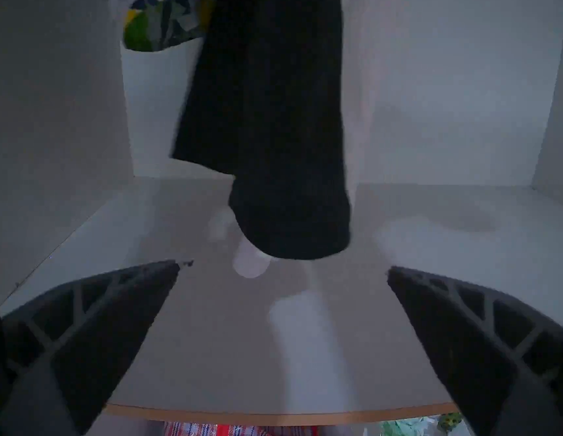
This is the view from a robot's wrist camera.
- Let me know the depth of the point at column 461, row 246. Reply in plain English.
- That's 0.511 meters.
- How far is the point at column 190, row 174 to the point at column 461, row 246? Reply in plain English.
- Somewhere around 0.584 meters.
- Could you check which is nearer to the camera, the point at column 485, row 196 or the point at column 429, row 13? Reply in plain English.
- The point at column 429, row 13 is the nearer one.
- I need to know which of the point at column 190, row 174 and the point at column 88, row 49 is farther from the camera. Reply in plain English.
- Looks like the point at column 190, row 174.
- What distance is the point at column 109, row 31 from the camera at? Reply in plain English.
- Close to 0.561 meters.
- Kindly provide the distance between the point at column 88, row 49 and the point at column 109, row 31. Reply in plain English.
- My estimate is 0.086 meters.
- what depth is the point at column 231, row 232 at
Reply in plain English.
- Its depth is about 0.548 meters.
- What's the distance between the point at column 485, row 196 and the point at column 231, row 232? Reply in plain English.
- Roughly 0.579 meters.
